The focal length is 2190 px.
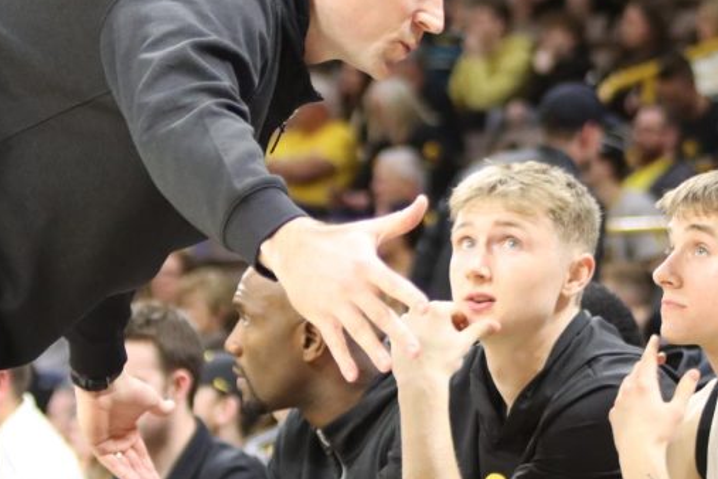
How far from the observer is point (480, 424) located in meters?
4.37

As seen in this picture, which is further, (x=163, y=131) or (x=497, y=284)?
(x=497, y=284)

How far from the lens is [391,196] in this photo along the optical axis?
32.5ft

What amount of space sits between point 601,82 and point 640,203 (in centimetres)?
237

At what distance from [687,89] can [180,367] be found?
4434mm

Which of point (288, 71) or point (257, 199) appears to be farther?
point (288, 71)

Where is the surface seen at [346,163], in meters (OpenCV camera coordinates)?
(-0.06, -0.39, 11.15)

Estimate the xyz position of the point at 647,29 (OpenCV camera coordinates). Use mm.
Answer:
(1482, -1080, 11146)

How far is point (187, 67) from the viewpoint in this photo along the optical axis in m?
2.76

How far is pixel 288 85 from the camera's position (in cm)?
323

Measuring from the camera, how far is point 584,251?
14.1ft

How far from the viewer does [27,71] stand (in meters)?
3.08

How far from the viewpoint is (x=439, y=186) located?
10463 mm

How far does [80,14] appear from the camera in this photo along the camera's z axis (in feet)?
9.98

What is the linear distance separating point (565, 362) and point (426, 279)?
4.74 metres

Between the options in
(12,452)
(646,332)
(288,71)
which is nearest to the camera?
(288,71)

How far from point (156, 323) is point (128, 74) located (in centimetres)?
319

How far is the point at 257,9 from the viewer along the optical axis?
2.99 m

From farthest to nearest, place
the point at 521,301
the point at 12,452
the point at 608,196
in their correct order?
the point at 608,196, the point at 12,452, the point at 521,301

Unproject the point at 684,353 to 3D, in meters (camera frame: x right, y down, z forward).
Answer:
(0.78, 0.27, 5.23)

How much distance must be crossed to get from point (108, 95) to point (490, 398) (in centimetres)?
155

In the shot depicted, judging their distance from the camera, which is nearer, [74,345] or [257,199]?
[257,199]

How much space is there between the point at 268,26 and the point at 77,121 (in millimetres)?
296
